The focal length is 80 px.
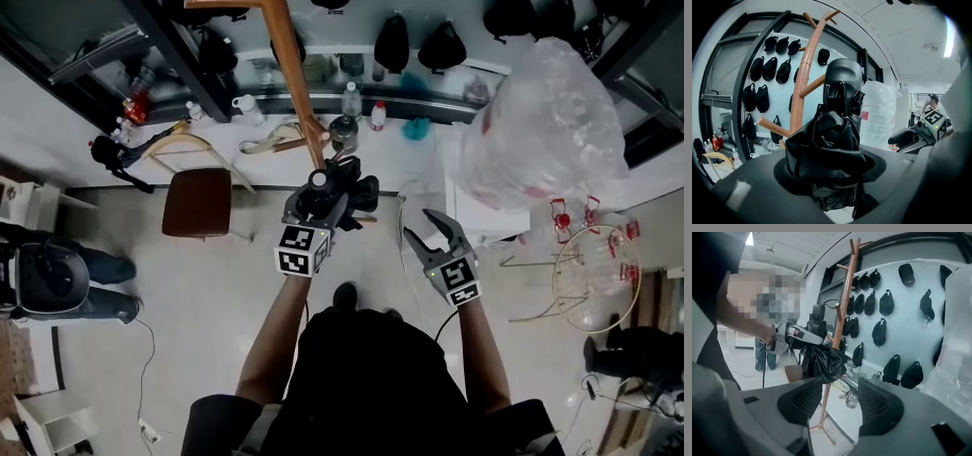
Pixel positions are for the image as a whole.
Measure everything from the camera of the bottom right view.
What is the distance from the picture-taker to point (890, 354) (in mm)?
607

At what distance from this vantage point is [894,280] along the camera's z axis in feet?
1.637

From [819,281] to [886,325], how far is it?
6.072ft

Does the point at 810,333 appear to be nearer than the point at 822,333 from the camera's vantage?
Yes

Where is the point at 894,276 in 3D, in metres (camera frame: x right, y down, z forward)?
(0.638, -0.711, 0.491)

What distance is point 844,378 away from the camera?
109.2 centimetres

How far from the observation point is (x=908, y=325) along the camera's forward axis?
469mm

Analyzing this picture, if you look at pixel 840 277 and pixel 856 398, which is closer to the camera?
pixel 856 398

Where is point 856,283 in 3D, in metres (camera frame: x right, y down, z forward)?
(0.326, -0.831, 0.855)

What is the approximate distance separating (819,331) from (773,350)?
15.5 cm

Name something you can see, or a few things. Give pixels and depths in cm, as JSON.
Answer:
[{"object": "umbrella", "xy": [824, 362], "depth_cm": 22.3}, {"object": "pole", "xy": [842, 305], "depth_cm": 32.8}]

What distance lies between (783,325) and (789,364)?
1969 mm

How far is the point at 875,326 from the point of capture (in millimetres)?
681

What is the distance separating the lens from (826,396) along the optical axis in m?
0.447

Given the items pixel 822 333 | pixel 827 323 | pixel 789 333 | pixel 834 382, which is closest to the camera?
pixel 789 333

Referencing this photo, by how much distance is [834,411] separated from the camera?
750 millimetres

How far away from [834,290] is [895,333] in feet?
4.111

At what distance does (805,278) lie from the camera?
2059mm
